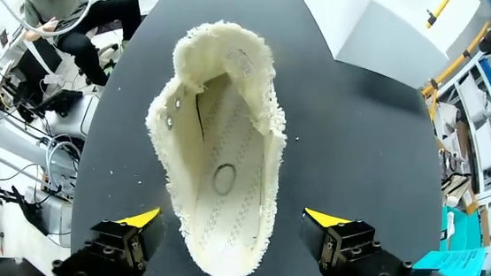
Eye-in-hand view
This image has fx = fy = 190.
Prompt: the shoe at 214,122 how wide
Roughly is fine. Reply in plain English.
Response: It measures about 8 cm.

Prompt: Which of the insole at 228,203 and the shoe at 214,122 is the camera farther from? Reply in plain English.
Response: Probably the shoe.

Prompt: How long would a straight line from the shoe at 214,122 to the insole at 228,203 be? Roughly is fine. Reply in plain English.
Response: Looks like 9 cm.

